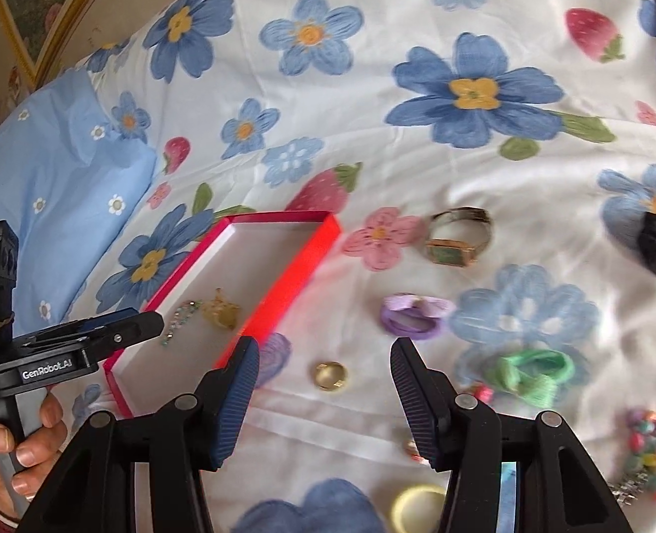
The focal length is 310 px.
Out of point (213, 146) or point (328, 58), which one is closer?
point (328, 58)

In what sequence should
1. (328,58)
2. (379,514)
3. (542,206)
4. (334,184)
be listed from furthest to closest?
(328,58), (334,184), (542,206), (379,514)

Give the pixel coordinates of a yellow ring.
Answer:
(418, 513)

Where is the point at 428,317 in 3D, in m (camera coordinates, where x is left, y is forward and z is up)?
(-0.071, 0.206, -0.036)

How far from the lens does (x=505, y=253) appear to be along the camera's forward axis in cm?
21.7

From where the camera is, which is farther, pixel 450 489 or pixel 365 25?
pixel 365 25

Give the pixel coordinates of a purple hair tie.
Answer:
(411, 315)

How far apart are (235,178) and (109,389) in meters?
0.404

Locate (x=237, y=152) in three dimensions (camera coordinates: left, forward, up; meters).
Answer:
(0.179, 0.564, 0.226)

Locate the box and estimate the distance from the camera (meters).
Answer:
[296, 270], 0.277 meters

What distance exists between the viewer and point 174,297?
389 mm

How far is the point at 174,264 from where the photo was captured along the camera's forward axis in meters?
0.436

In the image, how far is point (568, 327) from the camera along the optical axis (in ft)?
0.516

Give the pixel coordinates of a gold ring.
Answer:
[329,375]

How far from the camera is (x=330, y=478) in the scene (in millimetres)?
153

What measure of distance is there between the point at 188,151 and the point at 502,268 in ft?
2.296

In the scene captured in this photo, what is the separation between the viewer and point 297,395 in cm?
20.9

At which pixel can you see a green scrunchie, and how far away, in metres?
[533, 370], 0.147 metres

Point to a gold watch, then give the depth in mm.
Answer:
[458, 240], 246 mm

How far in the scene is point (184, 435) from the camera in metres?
0.061

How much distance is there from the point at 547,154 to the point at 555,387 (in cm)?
25.9

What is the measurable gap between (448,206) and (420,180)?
5.5cm

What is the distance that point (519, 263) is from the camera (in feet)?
0.673
